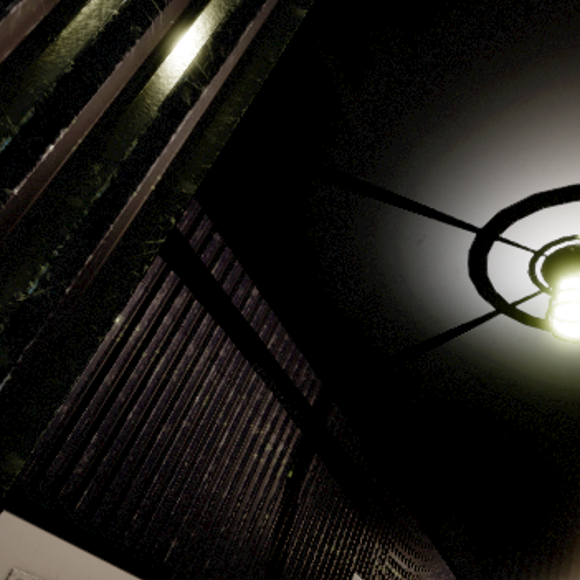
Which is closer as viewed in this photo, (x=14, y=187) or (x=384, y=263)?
(x=14, y=187)

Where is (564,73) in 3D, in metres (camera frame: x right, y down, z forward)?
(1.12, -0.87, 2.60)

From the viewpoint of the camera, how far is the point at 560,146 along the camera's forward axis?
284 centimetres

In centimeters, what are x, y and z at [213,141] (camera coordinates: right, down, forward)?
(-18, -32, 122)

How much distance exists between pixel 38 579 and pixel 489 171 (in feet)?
11.5

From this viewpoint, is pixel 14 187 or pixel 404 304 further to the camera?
pixel 404 304

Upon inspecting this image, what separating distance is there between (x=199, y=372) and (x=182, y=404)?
0.29 meters

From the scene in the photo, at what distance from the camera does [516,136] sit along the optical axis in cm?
287

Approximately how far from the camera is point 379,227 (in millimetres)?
3632

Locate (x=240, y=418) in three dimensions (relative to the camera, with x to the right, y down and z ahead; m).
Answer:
(-0.44, 1.13, 4.45)

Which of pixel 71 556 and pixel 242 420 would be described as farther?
pixel 242 420

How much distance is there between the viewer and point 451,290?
12.6ft

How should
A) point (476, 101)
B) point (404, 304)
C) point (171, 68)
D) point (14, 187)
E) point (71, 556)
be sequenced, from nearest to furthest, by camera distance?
point (14, 187) → point (171, 68) → point (476, 101) → point (71, 556) → point (404, 304)

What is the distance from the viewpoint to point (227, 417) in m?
4.30

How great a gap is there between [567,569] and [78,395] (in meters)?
7.20

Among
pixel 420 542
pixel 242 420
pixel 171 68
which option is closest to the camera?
pixel 171 68

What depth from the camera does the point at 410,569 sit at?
25.7 ft

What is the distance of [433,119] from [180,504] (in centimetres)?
304

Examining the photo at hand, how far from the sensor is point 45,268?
85 centimetres

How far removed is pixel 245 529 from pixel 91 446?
1.96 m

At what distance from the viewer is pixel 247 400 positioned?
453 centimetres

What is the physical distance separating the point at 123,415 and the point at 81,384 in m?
0.41

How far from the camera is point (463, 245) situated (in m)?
3.51
